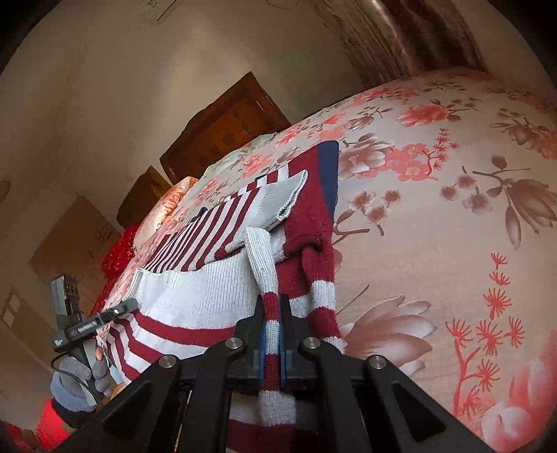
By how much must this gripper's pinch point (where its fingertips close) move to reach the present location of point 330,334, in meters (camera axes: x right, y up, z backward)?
(0.026, -0.007, 0.035)

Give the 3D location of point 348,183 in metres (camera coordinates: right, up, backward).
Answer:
(0.067, 0.054, -0.181)

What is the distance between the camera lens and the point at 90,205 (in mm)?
3291

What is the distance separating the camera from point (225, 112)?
5.341 ft

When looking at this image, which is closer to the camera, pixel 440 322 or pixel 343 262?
pixel 440 322

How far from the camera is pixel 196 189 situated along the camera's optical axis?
130.2cm

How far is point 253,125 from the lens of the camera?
5.436 ft

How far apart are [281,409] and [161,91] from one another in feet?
8.405

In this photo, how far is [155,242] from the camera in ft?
1.919

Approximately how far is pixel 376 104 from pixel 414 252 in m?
0.321

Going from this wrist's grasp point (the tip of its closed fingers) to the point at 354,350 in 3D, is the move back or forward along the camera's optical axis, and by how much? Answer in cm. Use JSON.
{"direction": "back", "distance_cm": 4.0}

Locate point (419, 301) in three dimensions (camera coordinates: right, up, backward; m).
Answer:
(0.070, -0.028, -0.083)

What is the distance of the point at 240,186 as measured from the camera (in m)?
0.383

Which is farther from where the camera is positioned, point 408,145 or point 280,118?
point 280,118

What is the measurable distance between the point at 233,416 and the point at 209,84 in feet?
7.233

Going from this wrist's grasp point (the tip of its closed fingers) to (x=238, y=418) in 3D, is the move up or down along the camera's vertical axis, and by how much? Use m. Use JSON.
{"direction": "down", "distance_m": 0.060}

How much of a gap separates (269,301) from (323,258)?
4.6 cm

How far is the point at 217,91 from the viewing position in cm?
156.7

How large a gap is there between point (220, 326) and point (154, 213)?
58.54 inches

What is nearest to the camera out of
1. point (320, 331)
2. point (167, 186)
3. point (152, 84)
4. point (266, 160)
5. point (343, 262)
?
point (320, 331)

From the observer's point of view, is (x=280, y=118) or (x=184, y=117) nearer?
(x=280, y=118)

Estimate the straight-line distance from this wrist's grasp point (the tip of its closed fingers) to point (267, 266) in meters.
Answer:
0.024

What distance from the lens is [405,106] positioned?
21.7 cm

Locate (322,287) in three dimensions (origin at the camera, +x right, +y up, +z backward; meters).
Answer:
(0.027, -0.025, -0.117)

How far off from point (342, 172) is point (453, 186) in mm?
114

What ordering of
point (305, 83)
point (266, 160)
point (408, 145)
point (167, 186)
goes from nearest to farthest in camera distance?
point (408, 145), point (266, 160), point (305, 83), point (167, 186)

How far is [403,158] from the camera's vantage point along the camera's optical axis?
15.4cm
